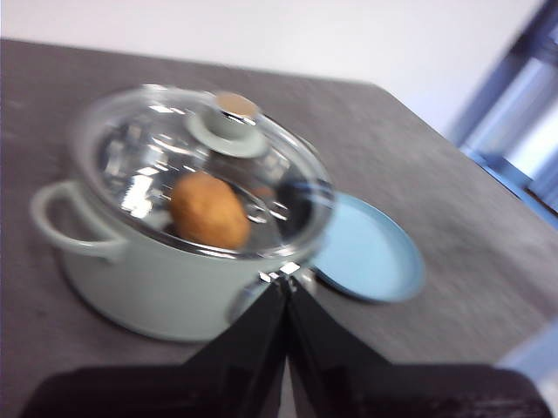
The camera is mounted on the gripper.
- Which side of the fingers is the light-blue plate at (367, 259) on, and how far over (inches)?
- Right by 4.5 in.
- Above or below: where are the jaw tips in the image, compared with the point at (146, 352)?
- Above.
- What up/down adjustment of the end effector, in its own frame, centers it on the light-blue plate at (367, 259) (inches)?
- Down by 7.4 in.
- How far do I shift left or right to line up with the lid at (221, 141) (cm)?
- Left by 5.3 cm.
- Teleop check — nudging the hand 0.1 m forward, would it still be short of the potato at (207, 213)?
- Yes.
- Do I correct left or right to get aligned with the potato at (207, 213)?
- Left.
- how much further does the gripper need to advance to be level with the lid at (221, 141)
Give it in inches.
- 8.4 in.
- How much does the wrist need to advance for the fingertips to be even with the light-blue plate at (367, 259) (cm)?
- 38.0 cm.
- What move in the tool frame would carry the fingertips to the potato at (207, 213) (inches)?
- Left by 2.8 in, down by 2.3 in, forward by 8.9 in.
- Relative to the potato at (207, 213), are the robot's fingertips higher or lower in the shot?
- Lower.
